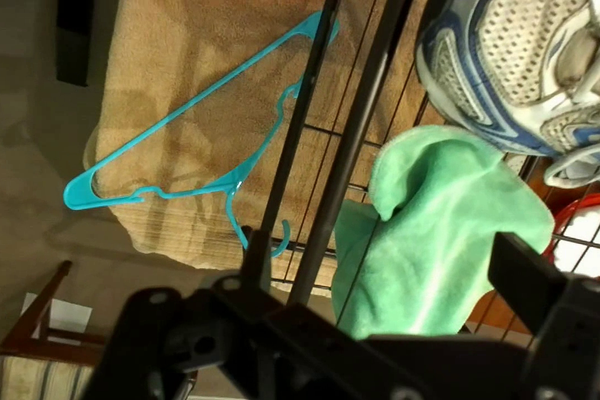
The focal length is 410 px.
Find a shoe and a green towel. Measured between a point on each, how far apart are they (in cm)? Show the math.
Shoe: pixel (535, 67), depth ~ 20.1 cm
Green towel: pixel (451, 198), depth ~ 27.1 cm
Offset across the image ~ 6.6 cm
Depth offset = 27.1 - 20.1 = 7.0 cm
Total distance = sqrt(offset across the image**2 + depth offset**2) = sqrt(6.6**2 + 7.0**2) = 9.6 cm
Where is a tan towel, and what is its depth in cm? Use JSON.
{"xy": [181, 40], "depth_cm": 50.2}
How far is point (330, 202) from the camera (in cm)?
26.4
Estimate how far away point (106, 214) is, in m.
1.415
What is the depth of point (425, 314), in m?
0.312
